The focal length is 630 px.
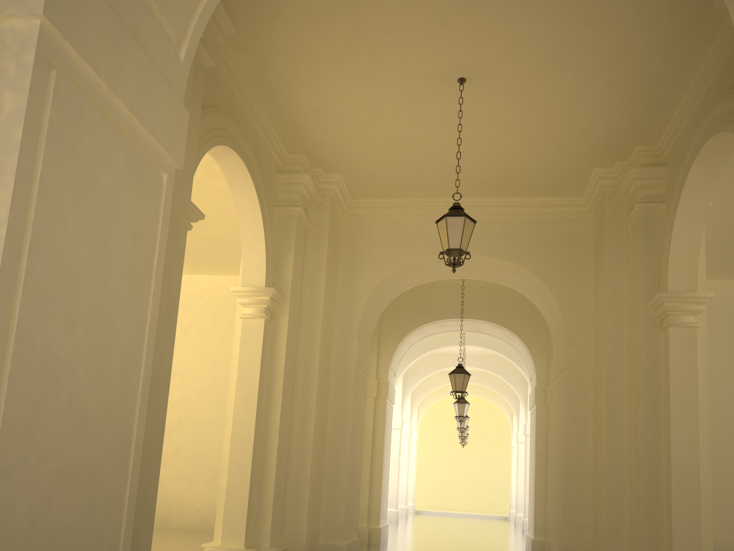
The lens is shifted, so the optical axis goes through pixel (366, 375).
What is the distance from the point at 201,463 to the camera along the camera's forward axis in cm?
1605

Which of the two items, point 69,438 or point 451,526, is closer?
point 69,438

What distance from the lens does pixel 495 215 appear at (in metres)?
11.2

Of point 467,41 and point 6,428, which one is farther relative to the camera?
point 467,41

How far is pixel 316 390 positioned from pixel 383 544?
6665 mm

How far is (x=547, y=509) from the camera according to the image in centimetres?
1455

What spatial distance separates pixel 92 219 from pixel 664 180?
8.29 metres

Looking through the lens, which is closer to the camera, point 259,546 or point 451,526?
point 259,546

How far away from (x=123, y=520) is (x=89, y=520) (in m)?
0.38

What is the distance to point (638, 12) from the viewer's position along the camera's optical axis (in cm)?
665

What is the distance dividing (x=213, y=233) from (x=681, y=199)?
31.2ft

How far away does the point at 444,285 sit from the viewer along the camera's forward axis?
15813mm

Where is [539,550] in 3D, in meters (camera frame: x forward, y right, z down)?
(14.38, 3.95, 4.00)

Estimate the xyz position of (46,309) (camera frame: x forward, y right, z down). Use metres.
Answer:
(3.05, -1.56, -0.32)

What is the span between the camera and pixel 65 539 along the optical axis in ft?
10.7

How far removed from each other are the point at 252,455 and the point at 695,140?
23.1ft

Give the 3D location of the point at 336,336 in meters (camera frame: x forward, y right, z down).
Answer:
(11.35, -0.55, -0.72)

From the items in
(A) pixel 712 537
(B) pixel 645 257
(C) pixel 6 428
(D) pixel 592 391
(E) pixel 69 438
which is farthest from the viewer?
(D) pixel 592 391

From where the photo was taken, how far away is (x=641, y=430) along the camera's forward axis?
864cm

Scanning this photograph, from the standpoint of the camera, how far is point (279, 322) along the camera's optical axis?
9678mm

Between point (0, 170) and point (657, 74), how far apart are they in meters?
7.56

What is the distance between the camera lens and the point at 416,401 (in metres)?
28.4

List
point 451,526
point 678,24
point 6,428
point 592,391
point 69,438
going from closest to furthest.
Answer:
point 6,428 → point 69,438 → point 678,24 → point 592,391 → point 451,526
